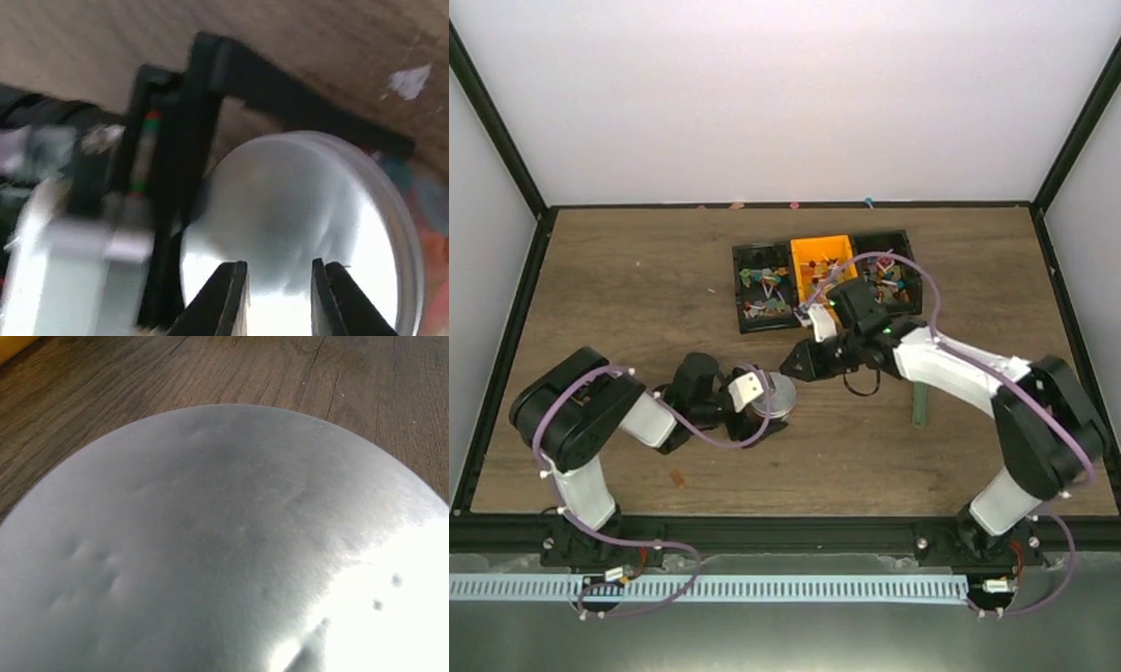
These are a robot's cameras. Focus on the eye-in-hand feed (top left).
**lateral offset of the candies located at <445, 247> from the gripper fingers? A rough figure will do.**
right 2 inches

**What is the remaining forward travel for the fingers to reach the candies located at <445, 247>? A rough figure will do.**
around 2 inches

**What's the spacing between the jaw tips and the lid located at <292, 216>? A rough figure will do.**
around 2 inches

